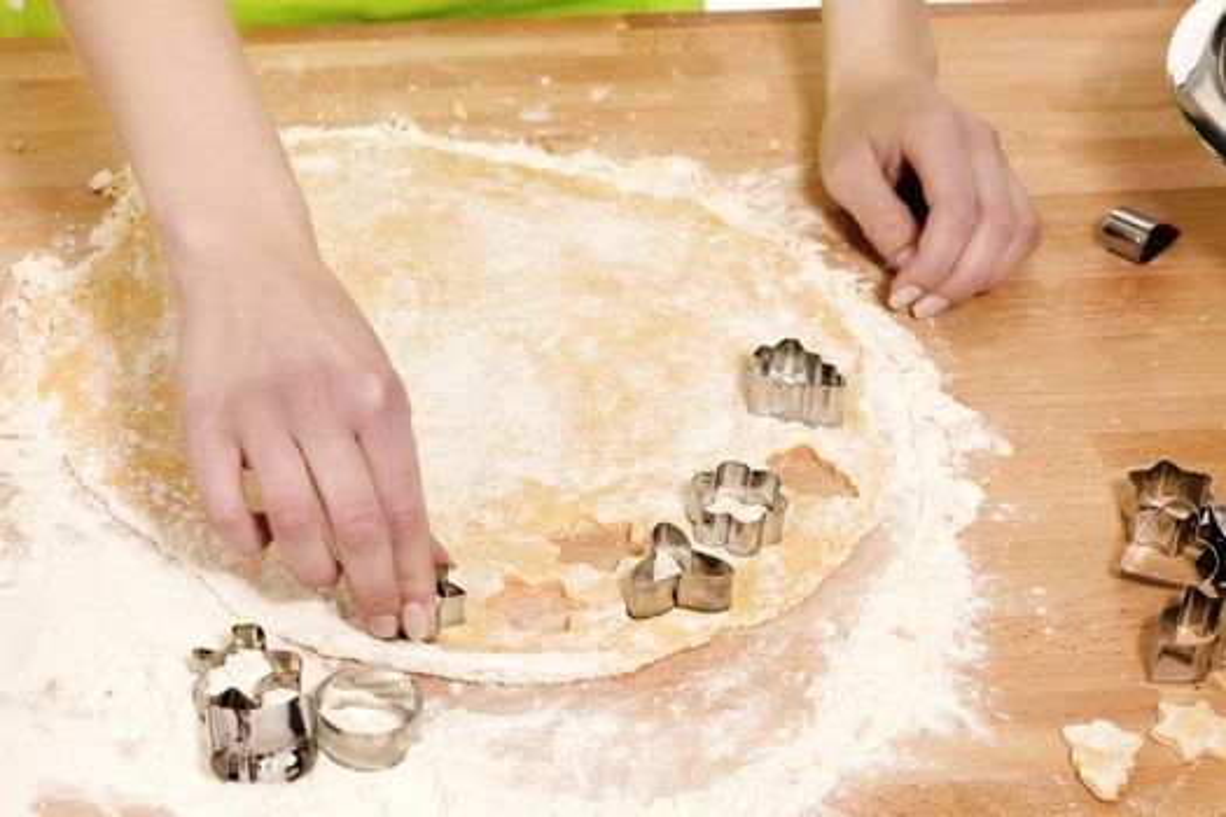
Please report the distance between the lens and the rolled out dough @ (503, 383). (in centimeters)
120.7 centimeters.
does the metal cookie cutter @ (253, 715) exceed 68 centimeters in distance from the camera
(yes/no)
Yes.
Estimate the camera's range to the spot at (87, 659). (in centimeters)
107.2 centimeters.
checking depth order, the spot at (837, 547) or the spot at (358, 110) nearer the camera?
The spot at (837, 547).
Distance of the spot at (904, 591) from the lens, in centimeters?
112.8 centimeters.
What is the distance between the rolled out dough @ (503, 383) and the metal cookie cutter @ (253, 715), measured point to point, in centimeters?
24.3 centimeters.
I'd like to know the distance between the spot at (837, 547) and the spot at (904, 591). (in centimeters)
3.5 centimeters.
